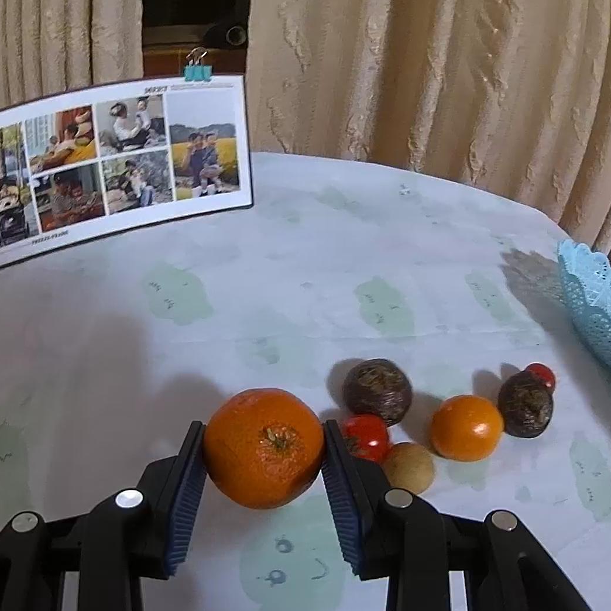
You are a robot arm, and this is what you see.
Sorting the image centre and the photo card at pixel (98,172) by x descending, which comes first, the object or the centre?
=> the centre
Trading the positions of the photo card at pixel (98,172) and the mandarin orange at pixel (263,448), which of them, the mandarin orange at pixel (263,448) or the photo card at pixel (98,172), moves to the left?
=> the mandarin orange
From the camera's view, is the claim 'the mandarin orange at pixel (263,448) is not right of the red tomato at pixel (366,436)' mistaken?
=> no
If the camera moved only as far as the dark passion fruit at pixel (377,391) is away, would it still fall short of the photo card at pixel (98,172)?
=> yes
